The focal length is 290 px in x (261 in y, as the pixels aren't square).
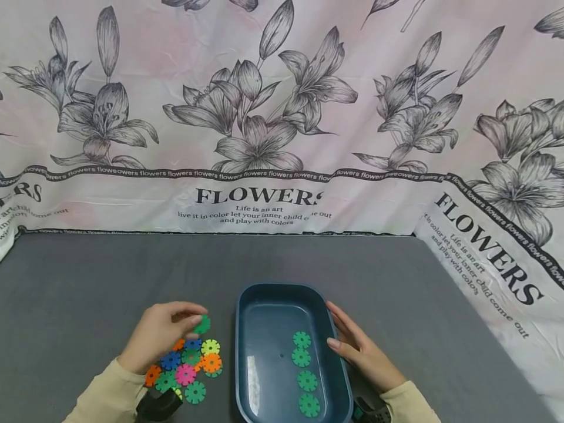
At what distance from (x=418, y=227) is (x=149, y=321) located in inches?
27.91

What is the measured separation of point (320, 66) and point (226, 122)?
18.9 centimetres

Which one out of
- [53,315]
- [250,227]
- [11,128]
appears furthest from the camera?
[250,227]

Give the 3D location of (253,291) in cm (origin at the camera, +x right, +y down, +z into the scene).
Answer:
(-5.5, 16.8, 54.3)

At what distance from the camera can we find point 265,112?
0.504 meters

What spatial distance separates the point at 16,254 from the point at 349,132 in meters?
0.757

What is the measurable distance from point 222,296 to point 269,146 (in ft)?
1.125

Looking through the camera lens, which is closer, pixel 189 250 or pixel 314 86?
pixel 314 86

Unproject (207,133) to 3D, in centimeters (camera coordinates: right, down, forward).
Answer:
(-14.1, -16.3, 52.4)

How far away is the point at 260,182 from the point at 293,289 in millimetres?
257

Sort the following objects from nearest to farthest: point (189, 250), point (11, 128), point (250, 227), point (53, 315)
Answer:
point (11, 128)
point (53, 315)
point (189, 250)
point (250, 227)

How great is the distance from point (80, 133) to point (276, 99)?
34.6 cm

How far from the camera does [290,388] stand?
0.465 m

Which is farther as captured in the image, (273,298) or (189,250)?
(189,250)

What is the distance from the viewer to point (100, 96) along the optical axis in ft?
1.397

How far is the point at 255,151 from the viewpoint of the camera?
1.827 feet

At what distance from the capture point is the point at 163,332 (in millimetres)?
364

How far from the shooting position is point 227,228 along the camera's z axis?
0.691m

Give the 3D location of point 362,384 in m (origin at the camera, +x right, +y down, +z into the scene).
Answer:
(0.128, 0.313, 0.491)

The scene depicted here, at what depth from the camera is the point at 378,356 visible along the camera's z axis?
46.9 cm

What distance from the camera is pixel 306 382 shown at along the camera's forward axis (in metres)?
0.476

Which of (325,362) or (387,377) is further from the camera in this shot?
(325,362)

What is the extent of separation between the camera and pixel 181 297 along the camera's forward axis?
534mm
